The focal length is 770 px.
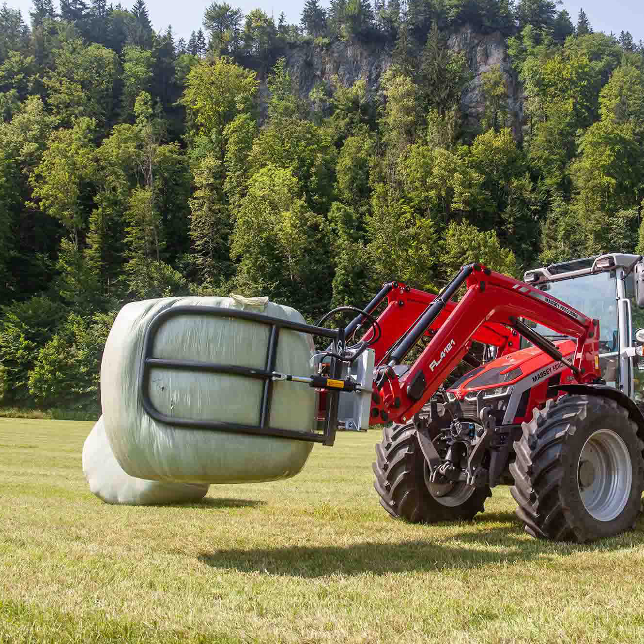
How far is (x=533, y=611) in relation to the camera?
3.90 metres

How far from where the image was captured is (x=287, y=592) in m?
4.37

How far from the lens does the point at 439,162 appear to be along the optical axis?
7679 centimetres

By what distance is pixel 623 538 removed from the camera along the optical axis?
6.40 m

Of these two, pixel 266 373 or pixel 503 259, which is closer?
pixel 266 373

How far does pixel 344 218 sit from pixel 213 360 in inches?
2688

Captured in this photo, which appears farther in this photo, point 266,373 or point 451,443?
point 451,443

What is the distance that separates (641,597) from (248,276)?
62.9 m

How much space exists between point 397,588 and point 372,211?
72832 mm

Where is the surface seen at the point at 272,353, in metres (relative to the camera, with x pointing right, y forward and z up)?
(-0.34, 5.28, -0.22)

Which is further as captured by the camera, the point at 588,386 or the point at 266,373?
the point at 588,386

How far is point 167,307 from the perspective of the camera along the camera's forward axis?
203 inches

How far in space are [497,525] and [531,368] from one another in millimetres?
1590

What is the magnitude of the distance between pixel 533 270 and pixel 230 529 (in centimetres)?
416

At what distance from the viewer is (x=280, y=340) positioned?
5.38 meters

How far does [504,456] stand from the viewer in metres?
6.73

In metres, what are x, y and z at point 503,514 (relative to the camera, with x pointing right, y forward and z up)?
(1.98, 8.32, -2.10)

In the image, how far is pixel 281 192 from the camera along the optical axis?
72.7 metres

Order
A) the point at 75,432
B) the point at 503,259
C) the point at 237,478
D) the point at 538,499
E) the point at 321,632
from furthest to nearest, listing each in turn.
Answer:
the point at 503,259 → the point at 75,432 → the point at 538,499 → the point at 237,478 → the point at 321,632

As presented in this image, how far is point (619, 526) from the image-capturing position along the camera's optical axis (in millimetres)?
6507

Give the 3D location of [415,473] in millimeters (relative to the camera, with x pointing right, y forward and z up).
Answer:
(904, 7380, -1461)

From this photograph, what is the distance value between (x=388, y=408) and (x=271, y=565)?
58.4 inches

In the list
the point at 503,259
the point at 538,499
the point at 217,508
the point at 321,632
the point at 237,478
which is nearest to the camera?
the point at 321,632
